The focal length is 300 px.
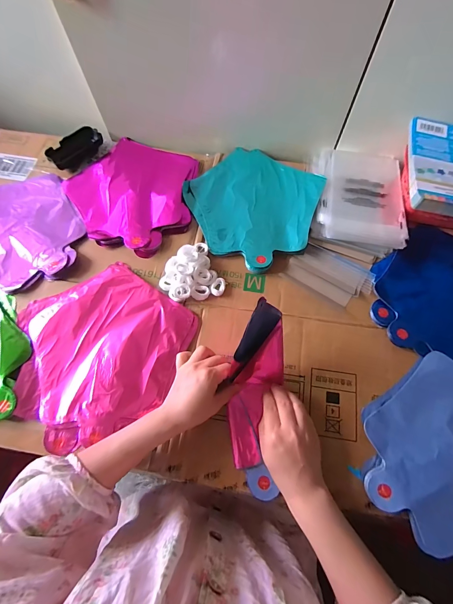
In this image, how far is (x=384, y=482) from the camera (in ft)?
1.240

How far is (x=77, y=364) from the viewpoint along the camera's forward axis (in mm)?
436

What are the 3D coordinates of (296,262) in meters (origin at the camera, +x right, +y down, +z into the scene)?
(0.117, -0.066, 0.495)

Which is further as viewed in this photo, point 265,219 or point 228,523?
point 265,219

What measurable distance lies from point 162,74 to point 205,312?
44.0 centimetres

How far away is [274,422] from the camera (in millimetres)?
375

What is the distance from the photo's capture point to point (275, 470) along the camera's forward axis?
0.363 meters

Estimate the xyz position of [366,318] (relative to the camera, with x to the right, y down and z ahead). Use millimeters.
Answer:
(218, 25, 461)

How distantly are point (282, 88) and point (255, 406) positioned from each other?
2.016 feet

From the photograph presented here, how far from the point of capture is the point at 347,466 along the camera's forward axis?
1.300 feet

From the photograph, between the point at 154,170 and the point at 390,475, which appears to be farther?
the point at 154,170

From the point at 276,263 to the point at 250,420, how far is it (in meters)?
0.248

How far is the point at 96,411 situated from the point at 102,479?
96 millimetres

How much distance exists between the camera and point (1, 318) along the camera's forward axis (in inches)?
18.29

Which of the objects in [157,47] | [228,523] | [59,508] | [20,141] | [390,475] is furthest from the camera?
[20,141]

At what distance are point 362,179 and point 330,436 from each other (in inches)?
17.90

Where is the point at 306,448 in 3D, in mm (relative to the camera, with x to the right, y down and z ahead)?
(97, 178, 362)

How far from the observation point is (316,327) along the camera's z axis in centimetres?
46.2

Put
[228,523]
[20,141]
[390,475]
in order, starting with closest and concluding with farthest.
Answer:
[390,475], [228,523], [20,141]

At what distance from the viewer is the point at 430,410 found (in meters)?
0.414

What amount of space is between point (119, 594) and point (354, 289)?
1.501 ft

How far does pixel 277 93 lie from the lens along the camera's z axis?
0.607 metres

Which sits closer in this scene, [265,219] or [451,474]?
[451,474]
